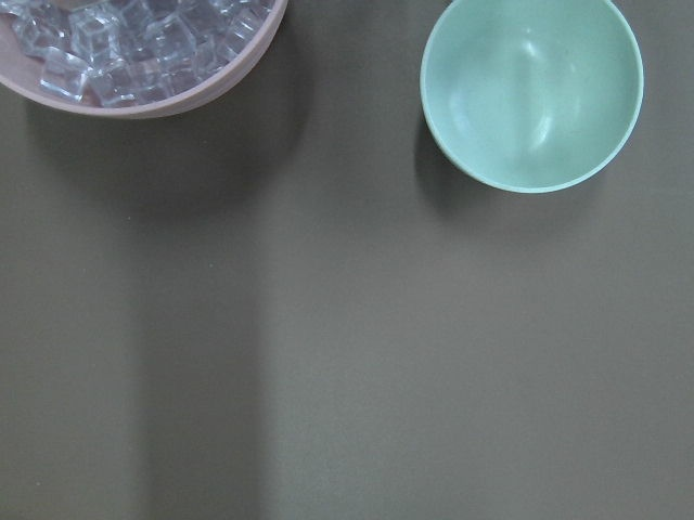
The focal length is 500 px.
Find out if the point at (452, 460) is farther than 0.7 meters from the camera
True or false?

False.

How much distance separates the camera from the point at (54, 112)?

0.357 meters.

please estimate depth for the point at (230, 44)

0.297 meters.

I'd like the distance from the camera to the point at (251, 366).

0.363 meters.

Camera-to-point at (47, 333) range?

0.359 meters.

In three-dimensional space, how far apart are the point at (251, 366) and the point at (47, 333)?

0.148 meters.

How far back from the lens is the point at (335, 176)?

0.361 meters.

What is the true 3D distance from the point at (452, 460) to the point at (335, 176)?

0.225 meters.

